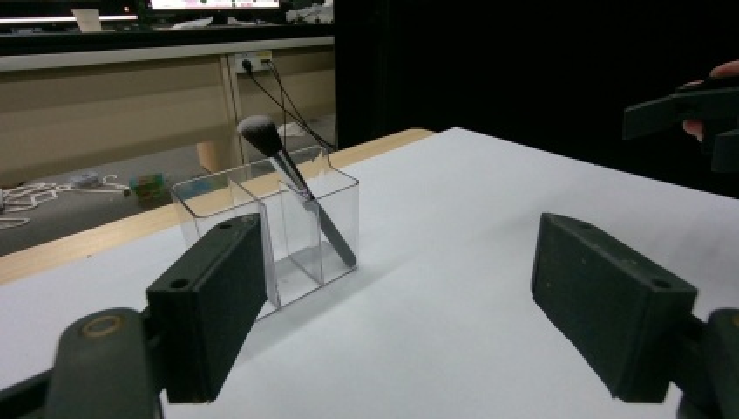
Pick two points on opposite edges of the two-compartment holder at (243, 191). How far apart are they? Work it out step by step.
Physical span ~ 11.5 cm
Edge pixels: (257, 161), (295, 299)
Span in the image = sqrt((295 - 257)**2 + (299 - 161)**2) = 143 px
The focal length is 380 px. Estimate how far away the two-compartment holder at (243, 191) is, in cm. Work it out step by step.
Depth = focal length * physical span / span in the image = 380 * 11.5 / 143 = 30.6 cm
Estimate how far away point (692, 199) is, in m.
0.465
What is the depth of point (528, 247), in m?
0.378
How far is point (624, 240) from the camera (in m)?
0.388
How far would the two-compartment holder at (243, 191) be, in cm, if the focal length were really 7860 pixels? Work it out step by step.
Depth = focal length * physical span / span in the image = 7860 * 11.5 / 143 = 632.1 cm
